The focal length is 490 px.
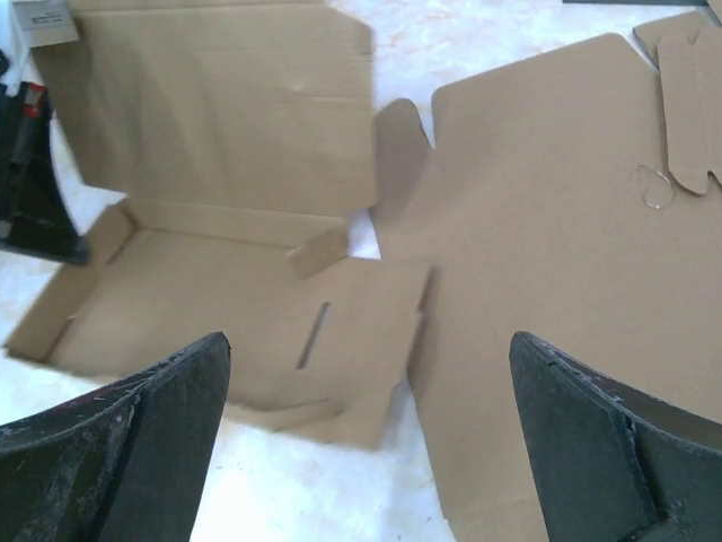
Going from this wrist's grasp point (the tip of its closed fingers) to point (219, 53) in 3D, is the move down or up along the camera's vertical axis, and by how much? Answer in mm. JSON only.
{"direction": "up", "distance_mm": 155}

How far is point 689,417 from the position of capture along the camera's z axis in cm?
8.4

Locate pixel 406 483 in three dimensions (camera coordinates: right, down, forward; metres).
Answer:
(0.026, 0.120, 0.272)

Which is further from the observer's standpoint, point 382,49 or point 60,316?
point 382,49

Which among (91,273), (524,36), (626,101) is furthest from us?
(524,36)

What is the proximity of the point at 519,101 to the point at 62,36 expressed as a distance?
1.055ft

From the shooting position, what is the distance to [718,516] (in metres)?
0.057

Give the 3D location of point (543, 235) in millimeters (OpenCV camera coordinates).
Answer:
(123, -24, 324)

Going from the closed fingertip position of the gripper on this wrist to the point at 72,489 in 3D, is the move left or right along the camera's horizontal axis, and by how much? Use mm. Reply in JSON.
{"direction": "left", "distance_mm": 45}

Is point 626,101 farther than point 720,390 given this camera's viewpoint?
Yes

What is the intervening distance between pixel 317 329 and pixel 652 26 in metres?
0.362

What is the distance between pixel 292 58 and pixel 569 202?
0.204 metres

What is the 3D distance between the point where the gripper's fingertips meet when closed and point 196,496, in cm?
6.2

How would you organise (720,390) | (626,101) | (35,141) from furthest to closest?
1. (626,101)
2. (35,141)
3. (720,390)

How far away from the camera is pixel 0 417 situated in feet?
1.181

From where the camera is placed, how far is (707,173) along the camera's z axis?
1.031 feet

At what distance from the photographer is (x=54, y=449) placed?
69mm

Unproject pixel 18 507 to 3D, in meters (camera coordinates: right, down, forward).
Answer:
(-0.043, 0.030, 0.062)

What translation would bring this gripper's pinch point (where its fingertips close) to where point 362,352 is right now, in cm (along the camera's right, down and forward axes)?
(-0.2, 2.9, 15.5)

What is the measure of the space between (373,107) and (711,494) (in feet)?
0.886

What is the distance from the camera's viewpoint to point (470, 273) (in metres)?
0.324

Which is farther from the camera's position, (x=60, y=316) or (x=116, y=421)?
(x=60, y=316)

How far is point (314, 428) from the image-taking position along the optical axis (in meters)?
0.286

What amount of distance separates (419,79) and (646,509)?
408 mm

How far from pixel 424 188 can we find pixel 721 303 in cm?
20.4

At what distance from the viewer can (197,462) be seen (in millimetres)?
122

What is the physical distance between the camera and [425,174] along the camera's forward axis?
1.220ft
